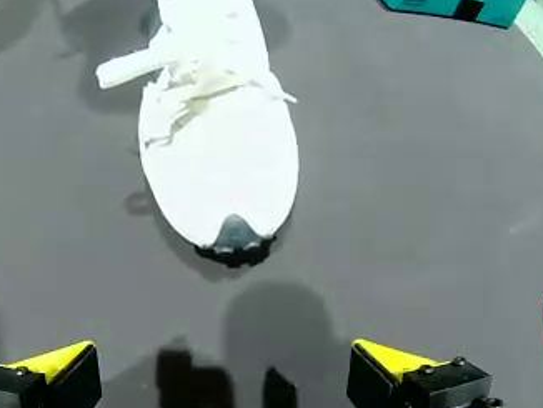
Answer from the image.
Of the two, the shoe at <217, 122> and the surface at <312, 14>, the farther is the surface at <312, 14>.
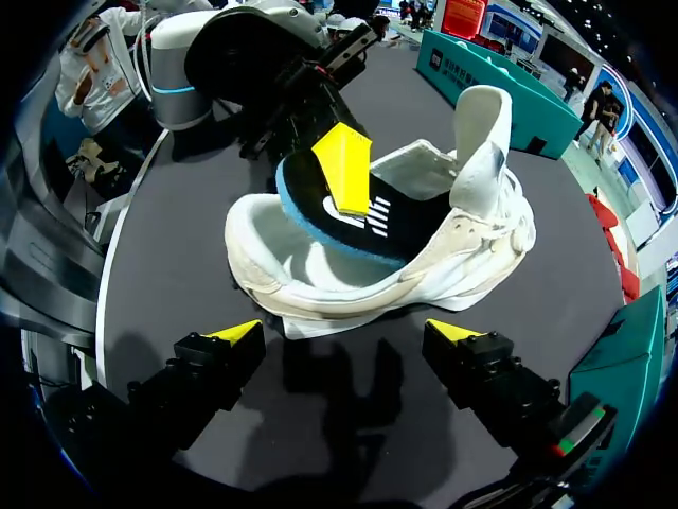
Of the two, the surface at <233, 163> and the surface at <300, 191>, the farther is the surface at <233, 163>.
